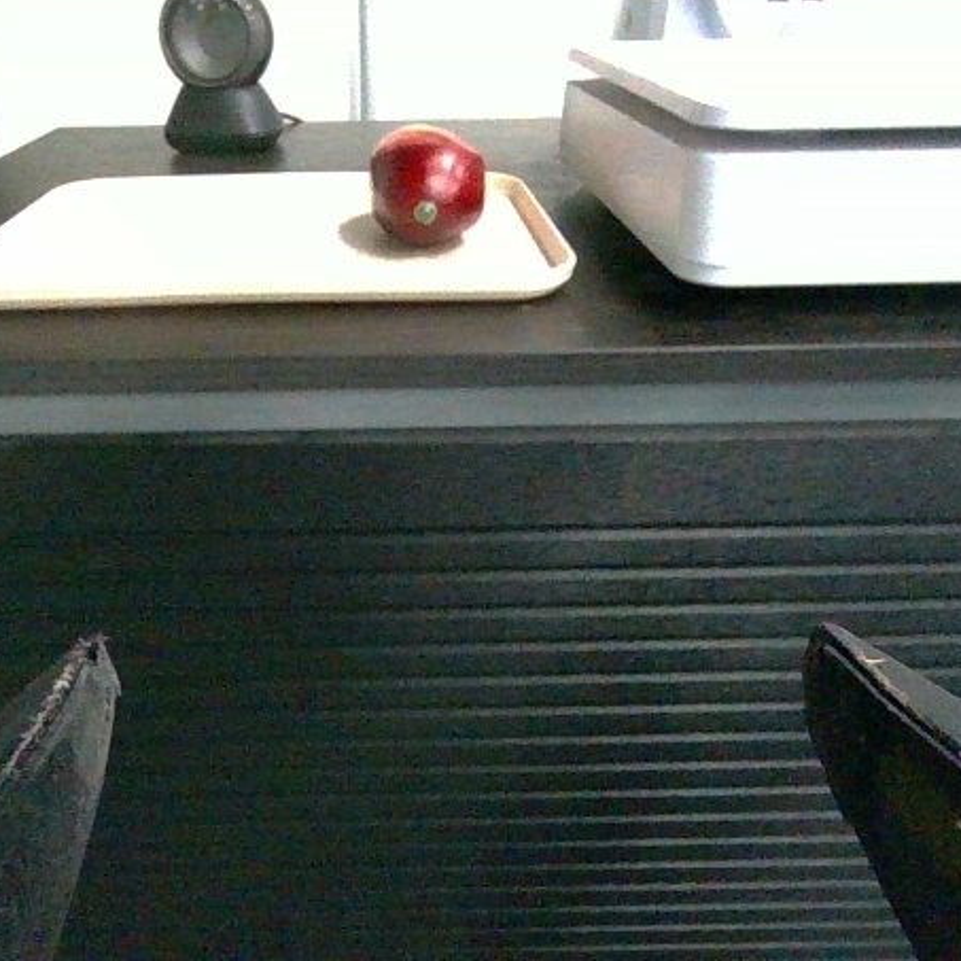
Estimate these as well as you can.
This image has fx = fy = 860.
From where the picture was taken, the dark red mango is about 42.5 cm away.
